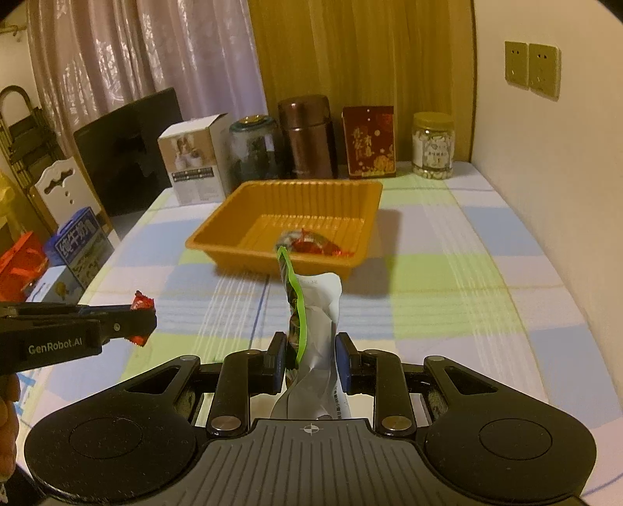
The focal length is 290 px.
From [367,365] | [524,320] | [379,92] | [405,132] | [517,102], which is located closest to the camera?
[367,365]

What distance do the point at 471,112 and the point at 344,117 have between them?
34.1 cm

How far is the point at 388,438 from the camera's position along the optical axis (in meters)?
0.053

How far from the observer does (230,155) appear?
24.34 inches

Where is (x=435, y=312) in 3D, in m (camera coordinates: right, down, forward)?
(0.156, 0.055, 0.344)

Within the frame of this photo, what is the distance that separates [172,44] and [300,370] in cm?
175.8

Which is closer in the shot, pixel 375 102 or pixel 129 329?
pixel 129 329

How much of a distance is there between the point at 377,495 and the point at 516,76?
0.628m

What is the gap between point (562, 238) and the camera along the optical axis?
334 millimetres

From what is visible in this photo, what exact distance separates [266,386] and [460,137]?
75.8cm

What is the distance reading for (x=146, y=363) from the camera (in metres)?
0.335

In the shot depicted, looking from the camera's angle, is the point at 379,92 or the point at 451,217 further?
the point at 379,92

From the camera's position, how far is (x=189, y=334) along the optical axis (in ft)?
1.212

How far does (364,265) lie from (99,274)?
20.88 inches

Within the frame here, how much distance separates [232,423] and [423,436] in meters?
0.042

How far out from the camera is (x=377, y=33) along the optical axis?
1.555ft

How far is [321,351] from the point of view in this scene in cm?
12.9

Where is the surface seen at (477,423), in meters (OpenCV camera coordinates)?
(0.037, 0.035, 0.052)

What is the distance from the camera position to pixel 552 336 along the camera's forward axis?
0.274 meters

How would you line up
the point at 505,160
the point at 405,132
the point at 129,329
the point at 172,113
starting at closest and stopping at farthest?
1. the point at 129,329
2. the point at 505,160
3. the point at 405,132
4. the point at 172,113

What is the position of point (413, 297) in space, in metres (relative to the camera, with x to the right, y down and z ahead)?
(0.133, 0.038, 0.367)

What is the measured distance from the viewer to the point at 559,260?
0.345m

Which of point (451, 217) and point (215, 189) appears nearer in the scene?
point (451, 217)
